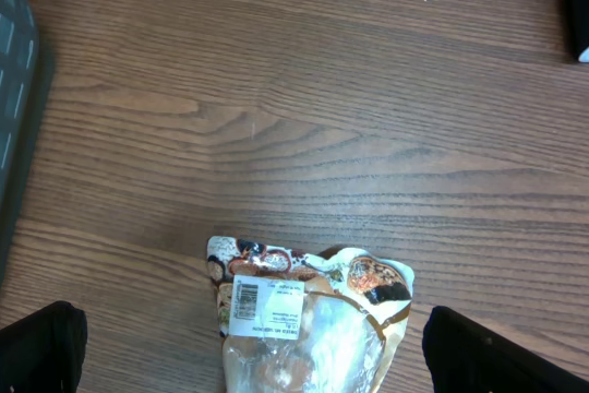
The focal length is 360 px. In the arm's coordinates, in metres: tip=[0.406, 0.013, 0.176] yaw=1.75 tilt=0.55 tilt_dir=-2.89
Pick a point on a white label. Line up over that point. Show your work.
White label: at (266, 299)
Going straight down, the gripper lands at: (258, 266)
Error right in the picture: about 0.006 m
Error up in the picture: about -0.021 m
Picture right, in the arm's axes = (cos(yaw), sin(yaw)) = (cos(1.75), sin(1.75)) = (-0.178, 0.984)
Picture up, in the arm's axes = (-sin(yaw), cos(yaw)) = (-0.984, -0.178)
Move = error right * picture right + error up * picture up = 0.006 * (-0.178, 0.984) + (-0.021) * (-0.984, -0.178) = (0.020, 0.010) m
Target = tip + move = (0.406, 0.013) + (0.020, 0.010) = (0.426, 0.023) m
Distance to move = sqrt(0.020^2 + 0.010^2) = 0.022 m
Lined up to begin with (within 0.02 m)? 0.022 >= 0.02, so no
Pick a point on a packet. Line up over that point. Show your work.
Packet: at (312, 310)
Going straight down, the gripper lands at: (258, 266)
Error right in the picture: about 0.038 m
Error up in the picture: about -0.030 m
Picture right, in the arm's axes = (cos(yaw), sin(yaw)) = (cos(1.75), sin(1.75)) = (-0.178, 0.984)
Picture up, in the arm's axes = (-sin(yaw), cos(yaw)) = (-0.984, -0.178)
Move = error right * picture right + error up * picture up = 0.038 * (-0.178, 0.984) + (-0.030) * (-0.984, -0.178) = (0.023, 0.043) m
Target = tip + move = (0.406, 0.013) + (0.023, 0.043) = (0.429, 0.056) m
Distance to move = sqrt(0.023^2 + 0.043^2) = 0.049 m
Lined up to begin with (within 0.02 m)? 0.049 >= 0.02, so no
